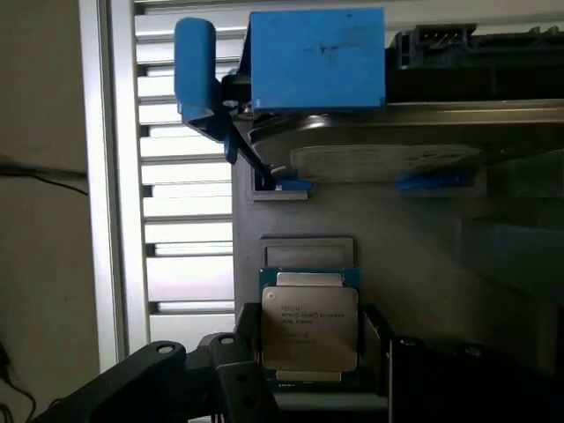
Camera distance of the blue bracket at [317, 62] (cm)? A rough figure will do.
It's roughly 7 cm from the lens.
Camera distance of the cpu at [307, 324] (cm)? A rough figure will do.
It's roughly 14 cm from the lens.
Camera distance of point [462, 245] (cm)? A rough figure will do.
It's roughly 21 cm from the lens.
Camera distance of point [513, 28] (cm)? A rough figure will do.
It's roughly 22 cm from the lens.
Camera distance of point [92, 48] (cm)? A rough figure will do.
It's roughly 23 cm from the lens.
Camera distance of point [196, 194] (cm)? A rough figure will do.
It's roughly 23 cm from the lens.
